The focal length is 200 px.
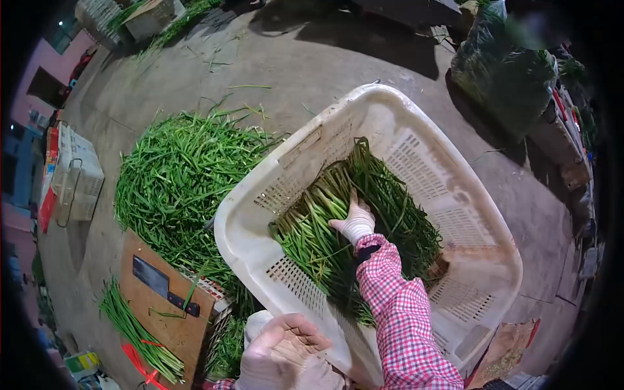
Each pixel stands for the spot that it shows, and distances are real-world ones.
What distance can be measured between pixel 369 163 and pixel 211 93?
32.00 inches

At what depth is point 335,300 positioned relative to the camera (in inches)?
22.80

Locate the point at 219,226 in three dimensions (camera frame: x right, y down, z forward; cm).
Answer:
(-14.8, 6.2, 31.9)

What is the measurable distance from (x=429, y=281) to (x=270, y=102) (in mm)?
955

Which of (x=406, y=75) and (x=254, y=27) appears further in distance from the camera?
(x=254, y=27)

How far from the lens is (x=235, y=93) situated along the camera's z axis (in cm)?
81.1

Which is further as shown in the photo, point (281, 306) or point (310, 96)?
point (310, 96)

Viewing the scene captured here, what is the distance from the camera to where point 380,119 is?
0.439 metres

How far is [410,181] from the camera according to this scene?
1.773ft

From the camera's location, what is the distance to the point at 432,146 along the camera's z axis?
1.172 ft

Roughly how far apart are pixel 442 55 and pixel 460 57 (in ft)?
0.652

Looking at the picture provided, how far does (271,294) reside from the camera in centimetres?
30.6

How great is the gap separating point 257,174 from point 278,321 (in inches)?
9.22

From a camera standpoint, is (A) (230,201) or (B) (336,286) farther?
(B) (336,286)

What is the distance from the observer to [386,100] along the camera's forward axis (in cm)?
35.9

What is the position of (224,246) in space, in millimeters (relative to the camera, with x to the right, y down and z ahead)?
(-138, 96, 314)

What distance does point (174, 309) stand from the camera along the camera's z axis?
0.363 meters

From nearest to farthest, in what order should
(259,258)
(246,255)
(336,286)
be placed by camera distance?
(246,255) → (259,258) → (336,286)

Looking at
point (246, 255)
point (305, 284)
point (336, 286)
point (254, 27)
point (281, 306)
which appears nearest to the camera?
point (281, 306)

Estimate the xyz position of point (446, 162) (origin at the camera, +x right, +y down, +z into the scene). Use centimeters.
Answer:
(29.9, -5.8, 34.6)

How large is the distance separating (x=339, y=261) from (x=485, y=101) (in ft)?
3.353

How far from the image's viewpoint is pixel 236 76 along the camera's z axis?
2.732 ft

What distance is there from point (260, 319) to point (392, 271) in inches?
10.35
